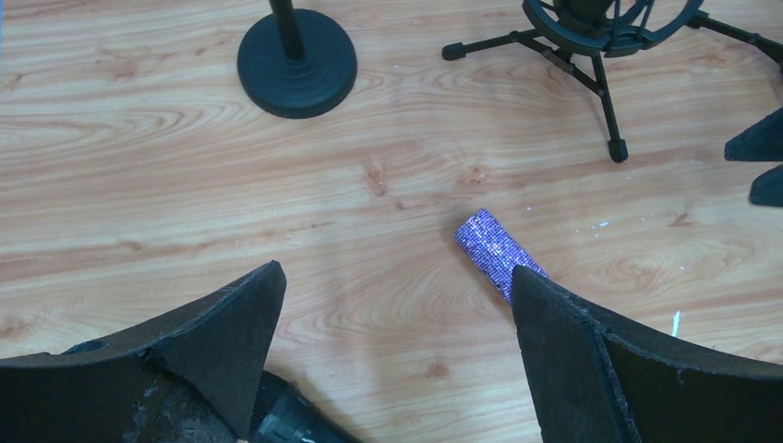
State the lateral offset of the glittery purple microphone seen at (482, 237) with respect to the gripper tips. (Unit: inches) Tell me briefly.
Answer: Around 2.6 inches right.
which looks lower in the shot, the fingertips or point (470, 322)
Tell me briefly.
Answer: In the shot, point (470, 322) appears lower than the fingertips.
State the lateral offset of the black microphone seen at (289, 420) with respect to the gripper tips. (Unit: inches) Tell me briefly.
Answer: Around 2.9 inches left.
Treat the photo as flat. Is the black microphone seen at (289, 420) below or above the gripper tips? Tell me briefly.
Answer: The black microphone seen at (289, 420) appears below the gripper tips in the photo.
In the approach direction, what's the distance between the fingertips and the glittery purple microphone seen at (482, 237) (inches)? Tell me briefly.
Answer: Roughly 4.4 inches.
